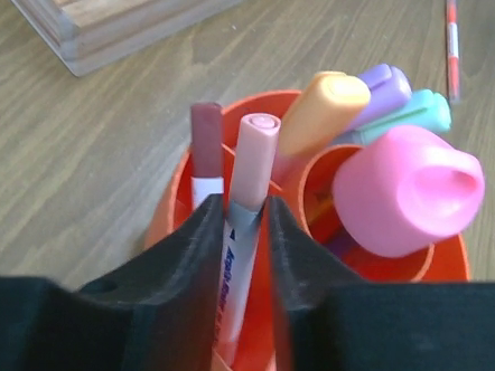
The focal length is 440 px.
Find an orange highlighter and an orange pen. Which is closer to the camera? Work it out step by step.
Orange highlighter: at (334, 97), depth ≈ 15.8 cm
Orange pen: at (451, 6), depth ≈ 46.7 cm
Comparison: 15.8 < 46.7
Closer: orange highlighter
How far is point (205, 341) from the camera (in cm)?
10.0
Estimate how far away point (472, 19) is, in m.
0.482
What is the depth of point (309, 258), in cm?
9.0
